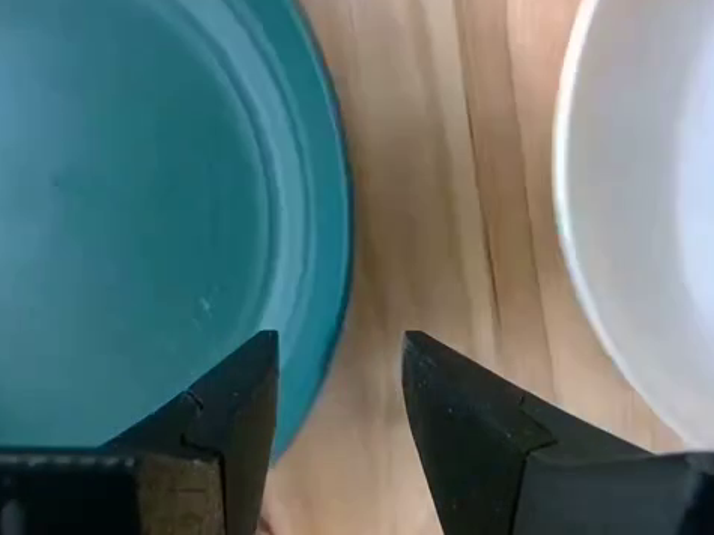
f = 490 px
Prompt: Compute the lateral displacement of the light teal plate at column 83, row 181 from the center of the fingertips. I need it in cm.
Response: left 8.1 cm

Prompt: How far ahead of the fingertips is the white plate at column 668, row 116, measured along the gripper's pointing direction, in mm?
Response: 33 mm

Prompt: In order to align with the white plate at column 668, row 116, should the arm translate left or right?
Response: right

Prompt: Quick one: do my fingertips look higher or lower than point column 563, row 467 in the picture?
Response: higher

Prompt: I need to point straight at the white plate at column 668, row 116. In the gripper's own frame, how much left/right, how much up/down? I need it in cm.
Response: right 8.3 cm, up 5.0 cm

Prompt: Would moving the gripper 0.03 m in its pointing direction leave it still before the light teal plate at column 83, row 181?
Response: yes

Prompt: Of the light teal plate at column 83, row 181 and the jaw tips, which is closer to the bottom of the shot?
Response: the jaw tips

